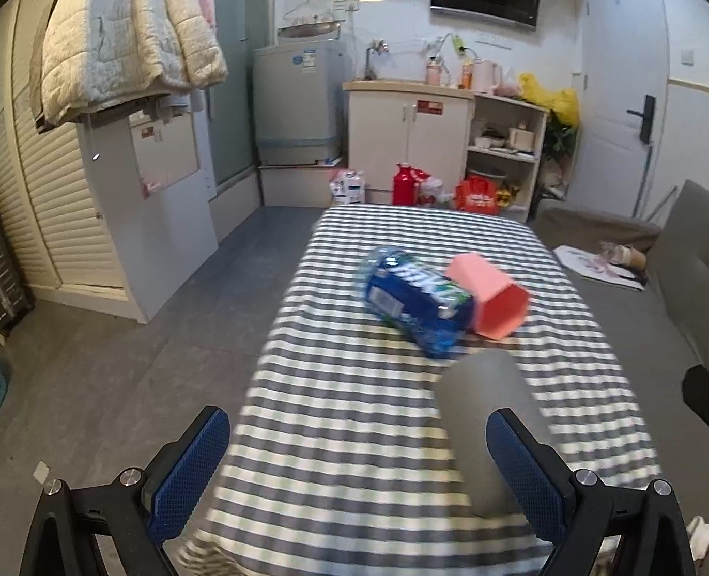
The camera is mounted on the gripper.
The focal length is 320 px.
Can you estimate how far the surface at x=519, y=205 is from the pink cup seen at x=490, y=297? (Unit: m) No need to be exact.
It's about 1.97 metres.
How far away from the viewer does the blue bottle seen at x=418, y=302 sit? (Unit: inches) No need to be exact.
Its depth is about 11 inches.
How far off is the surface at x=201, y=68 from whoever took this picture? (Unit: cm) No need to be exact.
Estimated at 78 centimetres.
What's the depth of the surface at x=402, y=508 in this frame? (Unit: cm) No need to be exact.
Close to 17 centimetres.
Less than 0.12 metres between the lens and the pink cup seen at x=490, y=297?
No.
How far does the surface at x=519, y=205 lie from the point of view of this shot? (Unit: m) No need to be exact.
The depth is 1.89 metres.
